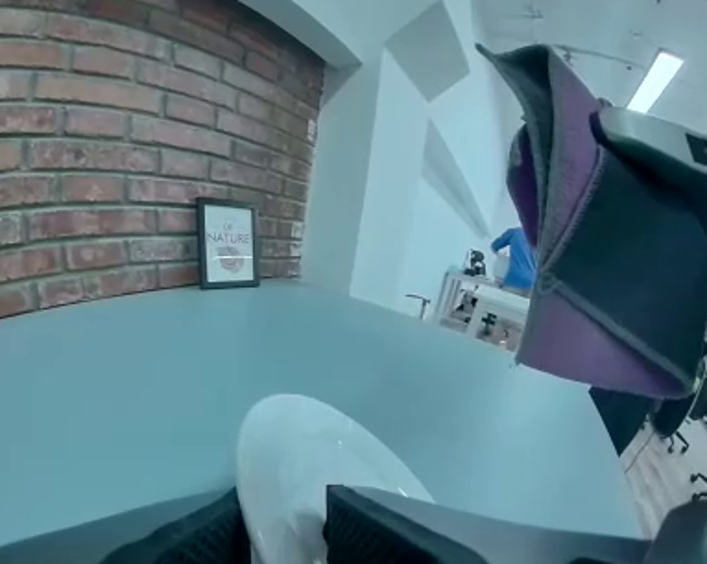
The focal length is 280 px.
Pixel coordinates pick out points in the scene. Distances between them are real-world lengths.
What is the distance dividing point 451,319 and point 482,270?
72.9cm

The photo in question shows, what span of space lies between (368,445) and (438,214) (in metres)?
2.332

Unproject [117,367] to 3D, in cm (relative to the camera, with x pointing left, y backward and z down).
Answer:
(25.3, -22.4, 8.2)

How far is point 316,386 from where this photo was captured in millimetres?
289

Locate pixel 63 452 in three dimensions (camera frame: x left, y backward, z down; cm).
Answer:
(20.2, -10.5, 11.1)

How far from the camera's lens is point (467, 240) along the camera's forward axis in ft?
11.846

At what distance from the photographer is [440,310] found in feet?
9.866

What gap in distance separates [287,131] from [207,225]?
0.378m

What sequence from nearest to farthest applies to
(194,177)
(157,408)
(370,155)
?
(157,408)
(194,177)
(370,155)

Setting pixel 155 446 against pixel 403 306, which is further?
pixel 403 306

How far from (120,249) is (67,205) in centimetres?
13.0

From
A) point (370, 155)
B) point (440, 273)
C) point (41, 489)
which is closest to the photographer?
point (41, 489)

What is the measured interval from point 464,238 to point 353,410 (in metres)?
3.466

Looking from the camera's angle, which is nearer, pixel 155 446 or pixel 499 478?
pixel 155 446

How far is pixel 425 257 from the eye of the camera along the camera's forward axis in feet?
7.290

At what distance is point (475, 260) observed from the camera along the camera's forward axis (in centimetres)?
353.4

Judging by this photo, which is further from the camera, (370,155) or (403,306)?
(403,306)

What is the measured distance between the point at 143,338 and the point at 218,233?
344 mm

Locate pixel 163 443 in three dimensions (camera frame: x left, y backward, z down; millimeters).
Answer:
(140, -153, 117)

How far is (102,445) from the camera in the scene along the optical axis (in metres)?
0.127

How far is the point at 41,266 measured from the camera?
297 mm

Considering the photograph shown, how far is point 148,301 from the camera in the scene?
434 mm

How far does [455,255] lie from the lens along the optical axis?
123.17 inches
